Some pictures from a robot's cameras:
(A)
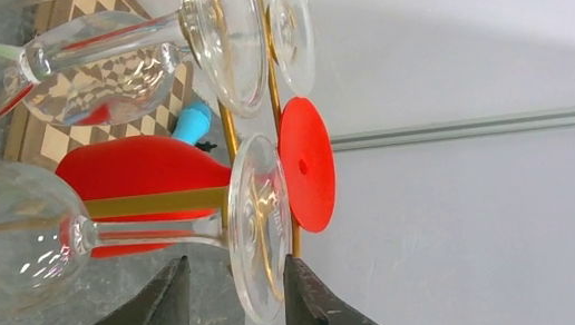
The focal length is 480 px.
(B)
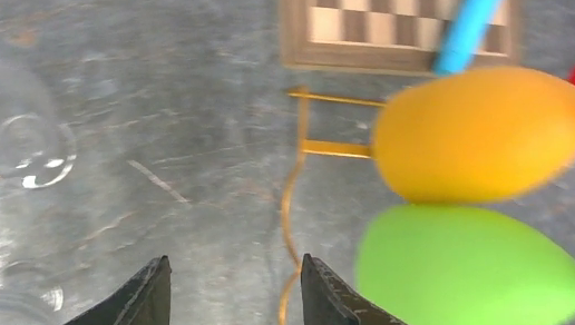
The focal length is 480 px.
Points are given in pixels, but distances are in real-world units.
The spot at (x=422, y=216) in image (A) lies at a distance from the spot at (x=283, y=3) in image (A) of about 777 mm.
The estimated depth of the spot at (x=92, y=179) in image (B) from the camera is 410 mm.
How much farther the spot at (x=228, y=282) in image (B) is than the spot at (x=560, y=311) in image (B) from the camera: 224 mm.
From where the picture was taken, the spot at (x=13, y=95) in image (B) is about 388 mm away.
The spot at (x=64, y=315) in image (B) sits 393 mm from the camera.
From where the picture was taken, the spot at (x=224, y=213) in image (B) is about 458 mm away.
